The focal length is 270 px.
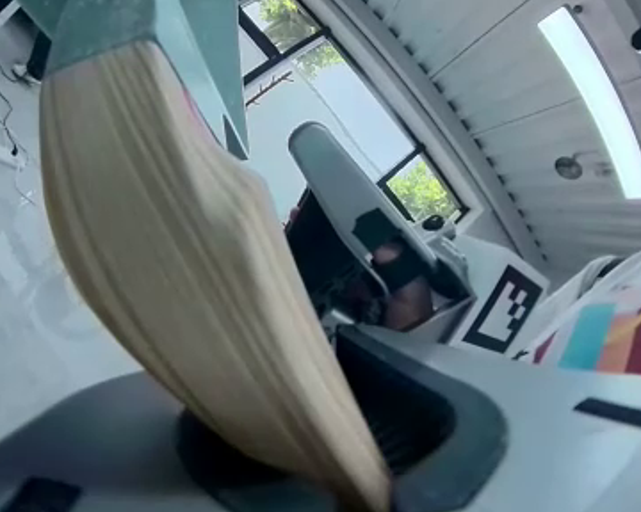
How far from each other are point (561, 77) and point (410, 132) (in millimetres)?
1666

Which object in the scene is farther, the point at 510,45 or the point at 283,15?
the point at 283,15

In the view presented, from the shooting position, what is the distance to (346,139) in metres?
2.603

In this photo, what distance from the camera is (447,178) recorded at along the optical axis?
2762mm

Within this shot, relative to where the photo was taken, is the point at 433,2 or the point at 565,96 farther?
the point at 433,2

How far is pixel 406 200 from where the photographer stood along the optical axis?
2.843 meters

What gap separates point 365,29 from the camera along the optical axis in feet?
6.582

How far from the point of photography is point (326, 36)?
228.0 cm

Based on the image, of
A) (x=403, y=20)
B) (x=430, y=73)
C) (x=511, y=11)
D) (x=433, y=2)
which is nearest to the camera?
(x=511, y=11)

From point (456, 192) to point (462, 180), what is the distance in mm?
272

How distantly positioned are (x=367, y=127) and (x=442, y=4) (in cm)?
142.8

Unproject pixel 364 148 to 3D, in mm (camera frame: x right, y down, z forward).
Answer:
(468, -1135, 2658)

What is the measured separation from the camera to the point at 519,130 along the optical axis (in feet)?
5.860

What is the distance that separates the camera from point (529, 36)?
1077 millimetres

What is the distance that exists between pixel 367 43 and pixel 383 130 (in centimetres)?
95.4

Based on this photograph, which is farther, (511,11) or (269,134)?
(269,134)

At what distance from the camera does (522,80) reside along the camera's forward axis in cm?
139.9

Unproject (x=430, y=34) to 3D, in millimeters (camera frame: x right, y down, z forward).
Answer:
(972, -1891, 1711)

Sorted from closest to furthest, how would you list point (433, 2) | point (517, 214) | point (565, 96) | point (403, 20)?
point (565, 96)
point (433, 2)
point (403, 20)
point (517, 214)

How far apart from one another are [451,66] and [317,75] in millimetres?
1383

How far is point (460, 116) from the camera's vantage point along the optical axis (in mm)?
2265

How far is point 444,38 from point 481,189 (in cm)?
162.1

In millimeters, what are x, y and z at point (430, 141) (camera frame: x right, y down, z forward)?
(1175, -1184, 2525)
